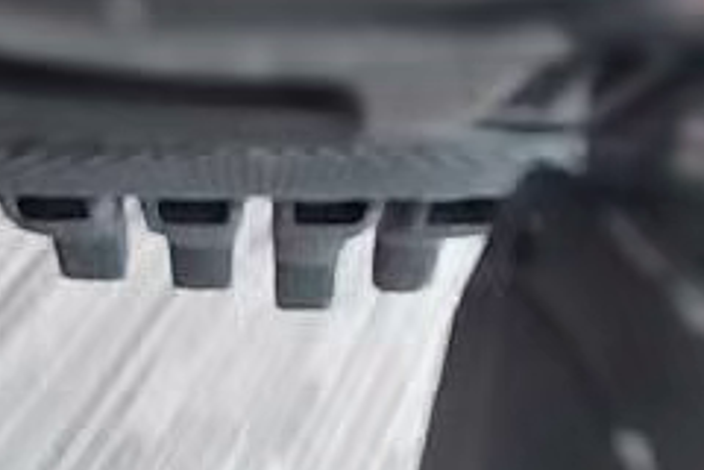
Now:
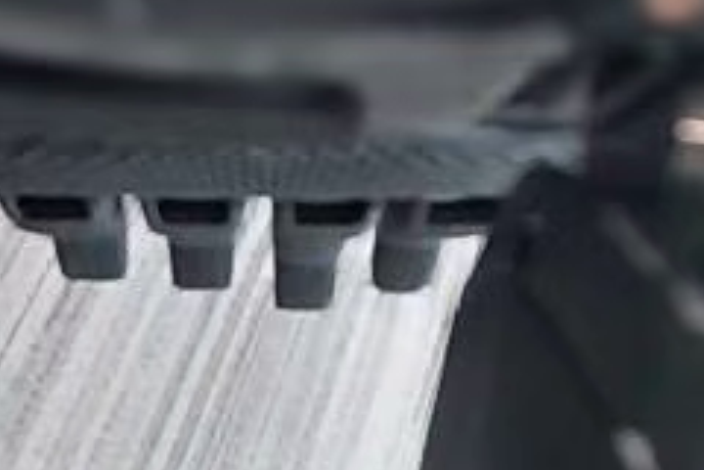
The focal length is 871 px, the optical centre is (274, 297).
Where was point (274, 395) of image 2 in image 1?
out of view
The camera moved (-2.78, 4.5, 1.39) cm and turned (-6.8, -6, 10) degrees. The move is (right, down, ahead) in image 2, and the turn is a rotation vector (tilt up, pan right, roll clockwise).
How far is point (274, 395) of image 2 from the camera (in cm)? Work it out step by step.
In image 1: out of view, so can't triangulate
Depth ≈ 69.7 cm
